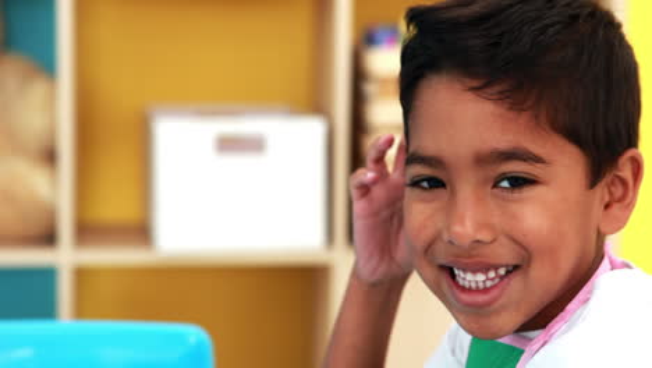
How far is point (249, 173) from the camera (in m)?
2.36
